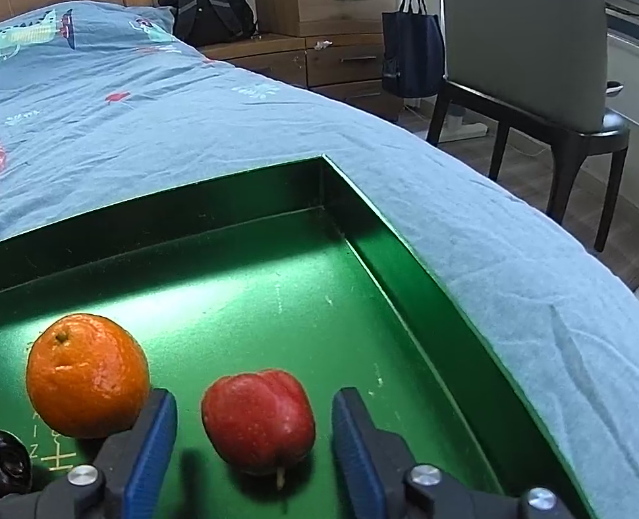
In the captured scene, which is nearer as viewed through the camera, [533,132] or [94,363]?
[94,363]

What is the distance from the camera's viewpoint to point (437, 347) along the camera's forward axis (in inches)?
5.65

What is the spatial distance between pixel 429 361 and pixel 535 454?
0.196 feet

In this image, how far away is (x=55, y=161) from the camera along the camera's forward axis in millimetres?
325

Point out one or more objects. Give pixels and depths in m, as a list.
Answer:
- grey chair (523, 2): 0.610 m
- tray (398, 246): 0.160 m
- red apple-like fruit (259, 421): 0.103 m

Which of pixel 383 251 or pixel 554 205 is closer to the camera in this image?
pixel 383 251

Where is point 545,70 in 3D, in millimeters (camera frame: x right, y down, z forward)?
(470, -383, 662)

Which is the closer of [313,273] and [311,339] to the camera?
[311,339]

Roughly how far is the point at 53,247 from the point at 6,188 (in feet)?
0.61

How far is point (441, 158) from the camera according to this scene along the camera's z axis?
31.0 cm

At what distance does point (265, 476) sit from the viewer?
4.54 inches

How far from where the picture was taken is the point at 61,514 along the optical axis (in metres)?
0.05

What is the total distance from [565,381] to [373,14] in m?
1.70

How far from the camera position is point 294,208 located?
0.23 m

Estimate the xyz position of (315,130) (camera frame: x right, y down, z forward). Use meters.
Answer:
(-0.001, -0.107, 0.327)

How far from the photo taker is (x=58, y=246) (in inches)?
7.31

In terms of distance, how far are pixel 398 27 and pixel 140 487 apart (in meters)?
1.52

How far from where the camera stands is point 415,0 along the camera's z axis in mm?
1287
